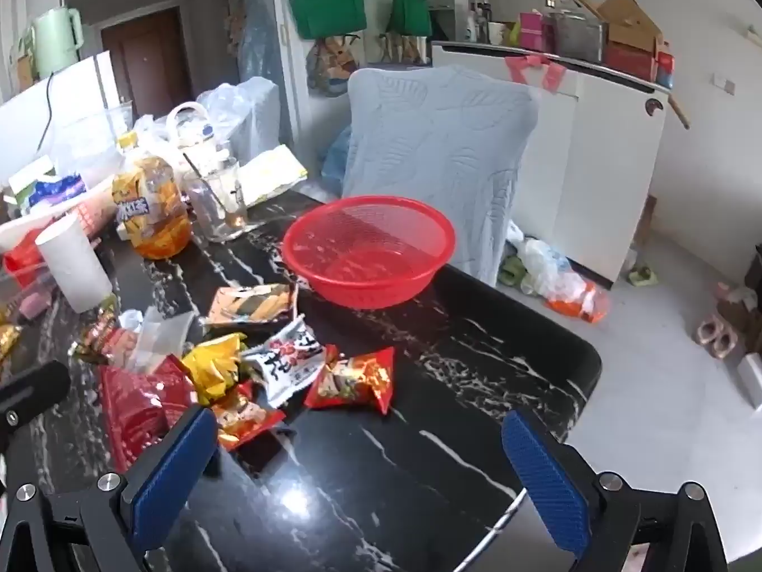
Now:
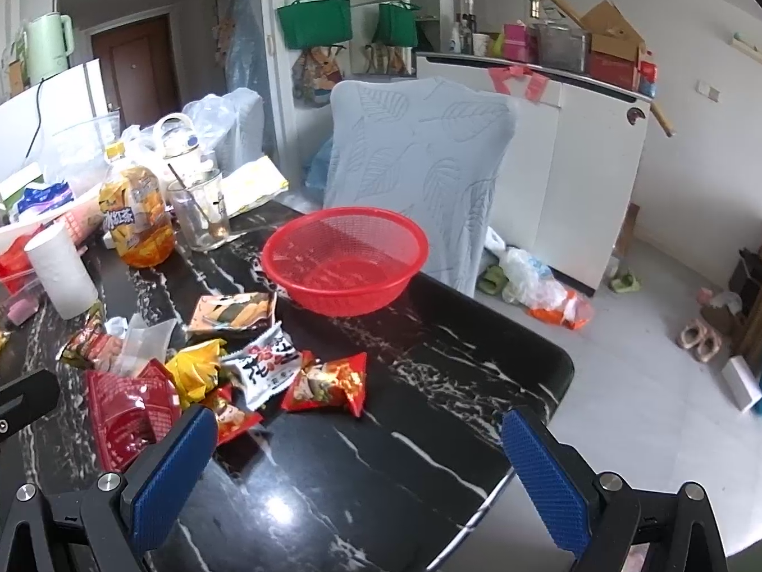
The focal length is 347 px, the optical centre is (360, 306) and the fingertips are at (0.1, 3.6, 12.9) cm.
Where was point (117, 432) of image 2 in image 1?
[131, 431]
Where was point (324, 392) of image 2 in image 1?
[350, 389]
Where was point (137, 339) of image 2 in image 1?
[153, 333]
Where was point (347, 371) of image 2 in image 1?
[374, 367]
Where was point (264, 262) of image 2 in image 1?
[284, 252]
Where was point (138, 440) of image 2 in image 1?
[155, 439]
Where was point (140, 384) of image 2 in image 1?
[156, 381]
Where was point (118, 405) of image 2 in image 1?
[133, 403]
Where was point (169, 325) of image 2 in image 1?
[186, 318]
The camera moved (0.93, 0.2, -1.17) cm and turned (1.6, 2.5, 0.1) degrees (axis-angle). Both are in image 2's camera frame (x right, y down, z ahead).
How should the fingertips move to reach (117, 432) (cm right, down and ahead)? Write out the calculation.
Match in image 1: (131, 431)
Lens distortion: too large to triangulate
Estimated depth ≈ 21.8 cm
Right of the camera ≈ -19.8 cm
Down from the camera ≈ 10.3 cm
From the fingertips = (right, down, depth) − fingertips = (-19.8, 10.3, 21.8) − (0.1, 3.6, 12.9) = (-19.9, 6.7, 8.9) cm
Would closing now pinch that exact spot? no
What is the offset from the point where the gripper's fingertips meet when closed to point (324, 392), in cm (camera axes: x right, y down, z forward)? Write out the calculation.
Match in image 1: (350, 389)
Lens distortion: too large to triangulate
Estimated depth ≈ 26.3 cm
Right of the camera ≈ -2.8 cm
Down from the camera ≈ 6.7 cm
From the fingertips = (right, down, depth) − fingertips = (-2.8, 6.7, 26.3) − (0.1, 3.6, 12.9) = (-2.9, 3.1, 13.4) cm
Would closing now pinch that exact spot? no
